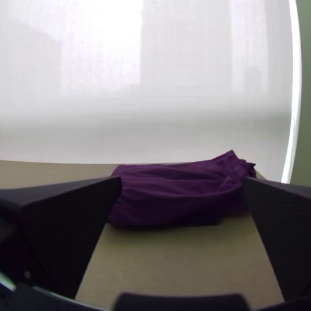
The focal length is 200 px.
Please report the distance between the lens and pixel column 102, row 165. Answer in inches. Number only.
22.1

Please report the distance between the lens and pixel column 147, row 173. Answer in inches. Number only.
14.8

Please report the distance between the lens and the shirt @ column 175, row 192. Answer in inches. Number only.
12.2

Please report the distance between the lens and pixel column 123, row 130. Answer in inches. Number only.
24.1

